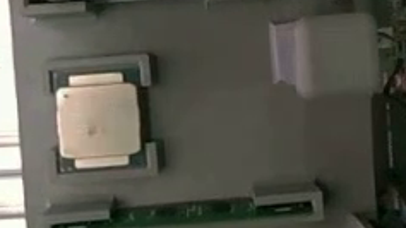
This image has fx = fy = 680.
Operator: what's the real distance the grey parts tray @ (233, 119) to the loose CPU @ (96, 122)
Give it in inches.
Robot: 2.9 in
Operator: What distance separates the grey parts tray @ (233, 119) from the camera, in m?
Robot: 0.371 m
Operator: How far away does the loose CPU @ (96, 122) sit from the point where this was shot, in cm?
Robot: 35.6 cm
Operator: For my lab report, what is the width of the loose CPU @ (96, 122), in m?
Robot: 0.044 m
